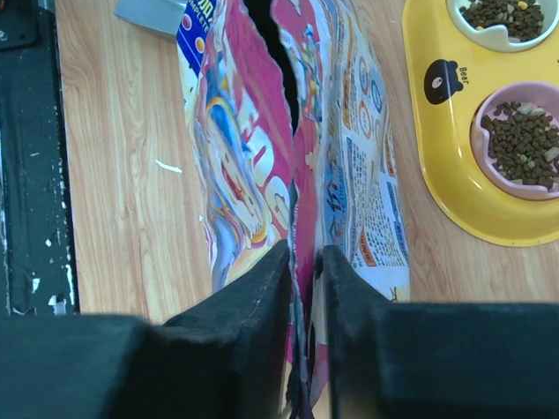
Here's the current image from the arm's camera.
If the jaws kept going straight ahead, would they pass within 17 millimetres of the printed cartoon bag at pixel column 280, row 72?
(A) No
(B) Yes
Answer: (A) No
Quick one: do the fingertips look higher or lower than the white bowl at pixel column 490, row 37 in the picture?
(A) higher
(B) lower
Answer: (B) lower
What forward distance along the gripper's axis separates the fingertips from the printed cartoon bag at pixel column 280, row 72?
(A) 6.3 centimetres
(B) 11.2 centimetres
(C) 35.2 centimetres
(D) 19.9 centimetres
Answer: (A) 6.3 centimetres
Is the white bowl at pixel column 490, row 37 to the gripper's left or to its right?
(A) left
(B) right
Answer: (B) right
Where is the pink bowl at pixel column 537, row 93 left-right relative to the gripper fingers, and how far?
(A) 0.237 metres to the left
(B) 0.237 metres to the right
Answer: (B) 0.237 metres to the right
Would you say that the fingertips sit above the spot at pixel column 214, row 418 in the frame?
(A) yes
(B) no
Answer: (A) yes
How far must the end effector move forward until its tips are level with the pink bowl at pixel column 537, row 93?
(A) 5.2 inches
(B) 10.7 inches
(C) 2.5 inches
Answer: (B) 10.7 inches
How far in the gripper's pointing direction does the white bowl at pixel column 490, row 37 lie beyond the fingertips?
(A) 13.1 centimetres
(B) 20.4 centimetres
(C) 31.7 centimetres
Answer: (C) 31.7 centimetres
